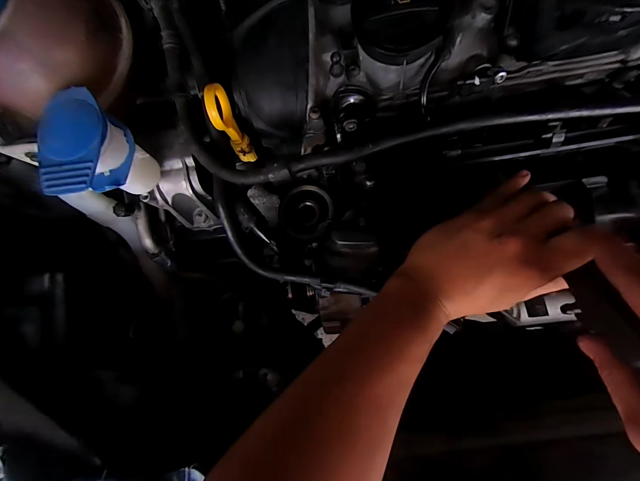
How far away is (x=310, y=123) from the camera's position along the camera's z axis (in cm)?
30.4

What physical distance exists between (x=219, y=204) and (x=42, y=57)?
193 millimetres

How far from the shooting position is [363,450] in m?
0.160

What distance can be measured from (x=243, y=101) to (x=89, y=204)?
0.262 meters

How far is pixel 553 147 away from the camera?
0.279 metres

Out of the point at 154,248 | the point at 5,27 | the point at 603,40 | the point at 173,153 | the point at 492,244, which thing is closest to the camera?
the point at 492,244

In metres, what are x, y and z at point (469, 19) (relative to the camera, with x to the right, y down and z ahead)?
(0.144, -0.213, 0.297)

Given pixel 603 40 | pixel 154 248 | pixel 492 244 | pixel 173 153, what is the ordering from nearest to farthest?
pixel 492 244 → pixel 603 40 → pixel 173 153 → pixel 154 248

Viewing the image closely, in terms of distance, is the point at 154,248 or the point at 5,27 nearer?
the point at 5,27

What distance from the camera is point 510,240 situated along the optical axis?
0.205m

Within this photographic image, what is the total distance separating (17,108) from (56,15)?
0.092m

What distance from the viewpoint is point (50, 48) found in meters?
0.273

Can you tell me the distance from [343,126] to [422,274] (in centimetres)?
17.7

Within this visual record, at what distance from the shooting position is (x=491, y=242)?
21.3 centimetres

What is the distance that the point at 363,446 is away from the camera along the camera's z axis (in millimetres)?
161

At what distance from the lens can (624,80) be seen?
0.357 metres

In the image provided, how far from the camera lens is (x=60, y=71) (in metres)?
0.287

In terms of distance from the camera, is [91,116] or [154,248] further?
[154,248]

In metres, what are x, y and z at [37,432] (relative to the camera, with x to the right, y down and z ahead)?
(-0.269, 0.182, 0.293)

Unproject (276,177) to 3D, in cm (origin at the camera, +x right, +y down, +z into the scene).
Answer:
(-4.1, -5.9, 29.1)

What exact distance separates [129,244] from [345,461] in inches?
17.61

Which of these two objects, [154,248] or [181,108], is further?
[154,248]

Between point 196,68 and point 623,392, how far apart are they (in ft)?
1.364
